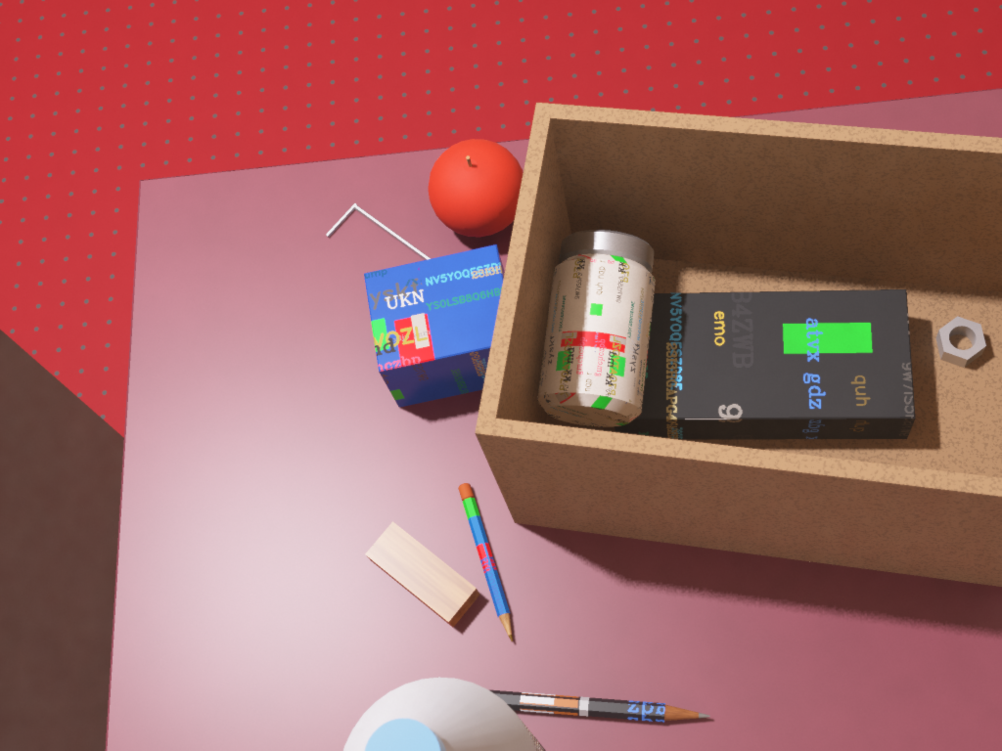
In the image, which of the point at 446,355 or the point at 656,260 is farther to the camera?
the point at 656,260

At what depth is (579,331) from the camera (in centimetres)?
82.3

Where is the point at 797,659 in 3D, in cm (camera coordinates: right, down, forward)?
(17.5, 16.8, 83.9)

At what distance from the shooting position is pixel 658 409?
86.4cm

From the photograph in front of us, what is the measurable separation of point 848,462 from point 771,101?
1046 mm

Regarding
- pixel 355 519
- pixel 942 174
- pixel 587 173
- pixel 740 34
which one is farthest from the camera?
pixel 740 34

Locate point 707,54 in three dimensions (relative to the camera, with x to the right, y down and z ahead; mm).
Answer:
(249, -386, 1709)

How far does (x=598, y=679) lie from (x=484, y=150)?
34.5 centimetres

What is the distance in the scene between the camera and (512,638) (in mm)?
862

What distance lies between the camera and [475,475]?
908 millimetres

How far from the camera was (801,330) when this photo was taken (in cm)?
87.1

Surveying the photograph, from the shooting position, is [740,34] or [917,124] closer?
[917,124]

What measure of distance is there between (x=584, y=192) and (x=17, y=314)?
1.039 metres

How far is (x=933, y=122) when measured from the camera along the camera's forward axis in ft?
3.144

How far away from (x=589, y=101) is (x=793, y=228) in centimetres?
87.0

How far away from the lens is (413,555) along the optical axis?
0.876 m

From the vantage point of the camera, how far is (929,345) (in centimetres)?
89.7
